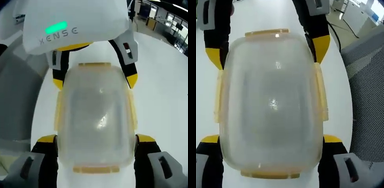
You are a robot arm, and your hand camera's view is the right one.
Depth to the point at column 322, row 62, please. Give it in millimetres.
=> 182 millimetres
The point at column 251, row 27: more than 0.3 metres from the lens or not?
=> no
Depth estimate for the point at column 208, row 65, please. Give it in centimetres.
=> 15.5 centimetres
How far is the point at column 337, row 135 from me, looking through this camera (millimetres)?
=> 149 millimetres
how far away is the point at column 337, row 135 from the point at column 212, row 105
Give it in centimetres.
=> 25.4 centimetres
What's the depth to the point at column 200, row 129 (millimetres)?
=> 118 millimetres
